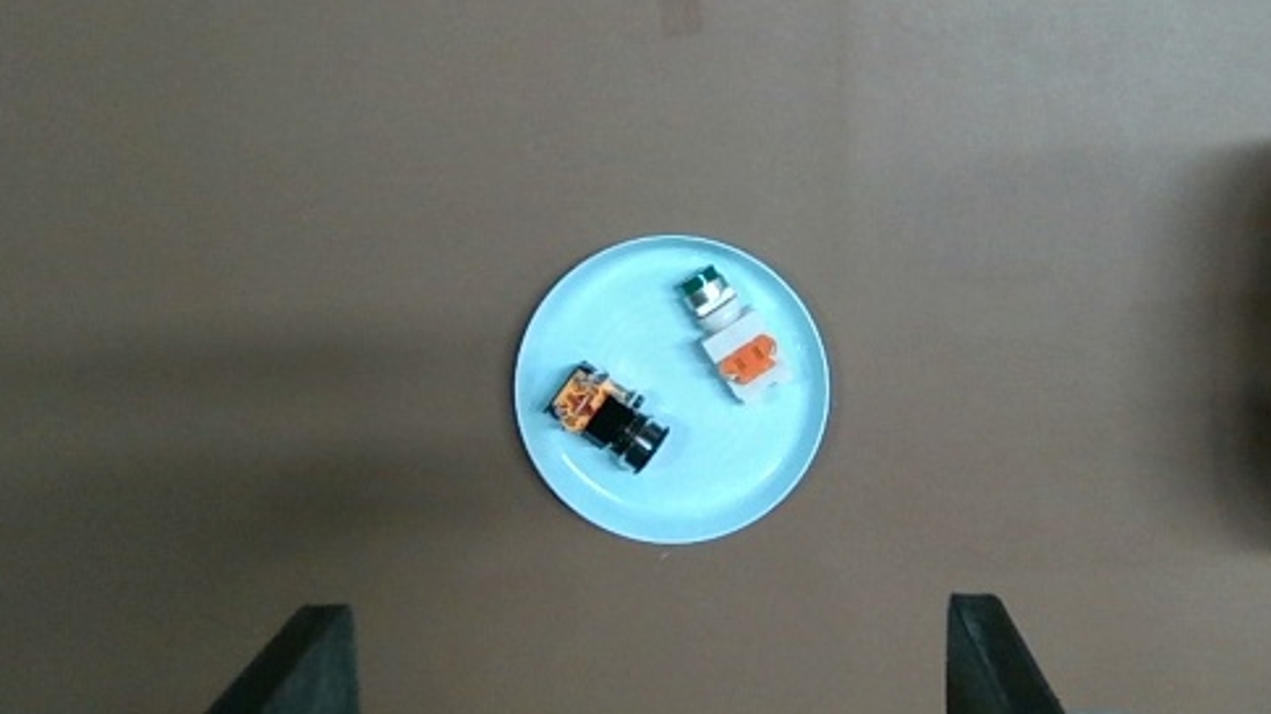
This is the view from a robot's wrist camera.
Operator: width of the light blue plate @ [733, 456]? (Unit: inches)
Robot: I'd estimate 7 inches.
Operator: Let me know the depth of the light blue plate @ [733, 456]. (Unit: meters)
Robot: It's roughly 0.61 meters from the lens.
